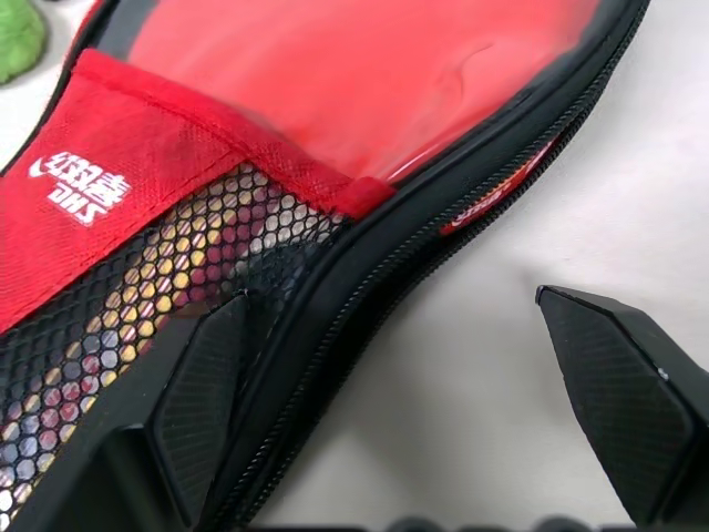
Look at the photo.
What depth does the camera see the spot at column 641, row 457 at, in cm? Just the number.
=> 6.8
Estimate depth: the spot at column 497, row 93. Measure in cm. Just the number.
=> 10.4
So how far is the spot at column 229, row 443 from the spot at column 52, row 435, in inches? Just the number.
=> 1.6
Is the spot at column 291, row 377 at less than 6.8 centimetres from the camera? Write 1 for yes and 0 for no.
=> 0
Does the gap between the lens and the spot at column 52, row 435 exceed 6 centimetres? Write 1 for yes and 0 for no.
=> 1
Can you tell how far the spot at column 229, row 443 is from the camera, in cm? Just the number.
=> 9.1
